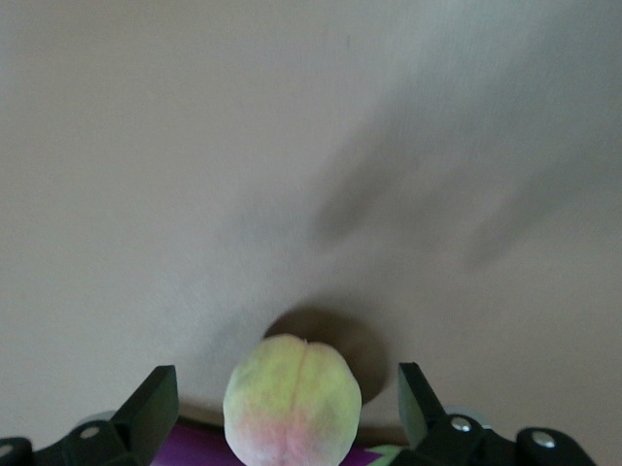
Tool tip up/down in camera frame to the peach seen at (292, 400) = Down.
forward gap from the gripper tips along the gripper's pointing direction to the peach seen at (292, 400) = 29 mm.
